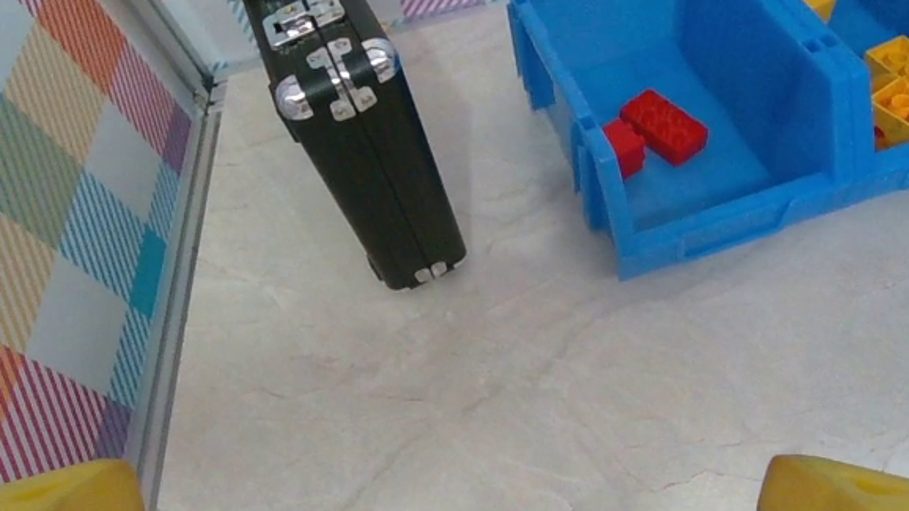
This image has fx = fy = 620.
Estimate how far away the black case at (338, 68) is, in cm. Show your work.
Actual span ≈ 6.4 cm
Edges: (272, 100), (390, 44)
Span in the image = √((390 − 272)² + (100 − 44)²) = 131 px
Depth = focal length × actual span ÷ span in the image = 620 × 6.4 ÷ 131 = 30.3 cm
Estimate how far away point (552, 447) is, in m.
0.392
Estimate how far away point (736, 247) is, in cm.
43.3
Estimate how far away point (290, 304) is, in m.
0.494
